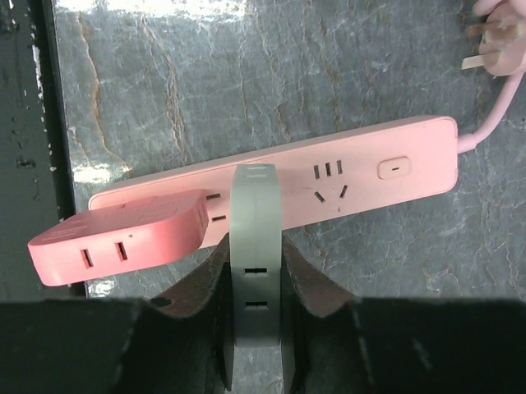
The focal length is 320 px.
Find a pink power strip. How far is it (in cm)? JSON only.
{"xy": [340, 174], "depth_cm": 17.3}
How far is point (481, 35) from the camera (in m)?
0.186
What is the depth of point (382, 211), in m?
0.213
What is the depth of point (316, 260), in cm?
21.9
